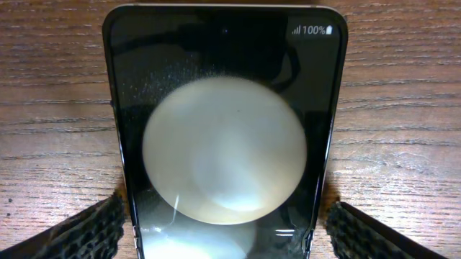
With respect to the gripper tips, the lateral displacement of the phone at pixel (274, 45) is 1.4 cm right.
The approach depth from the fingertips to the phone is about 0.5 cm.
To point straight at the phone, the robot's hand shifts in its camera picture up.
